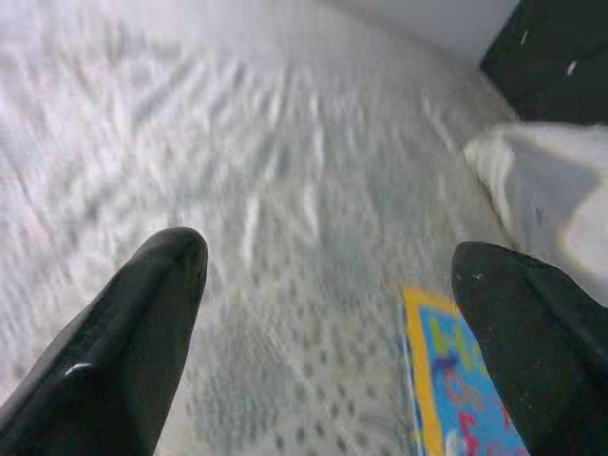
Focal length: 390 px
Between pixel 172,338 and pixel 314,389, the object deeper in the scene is pixel 314,389.
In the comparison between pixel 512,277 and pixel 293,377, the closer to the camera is pixel 512,277.
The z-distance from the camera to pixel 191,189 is 346 mm.
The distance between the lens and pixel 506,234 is 519 mm.
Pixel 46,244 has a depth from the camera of 258 mm.
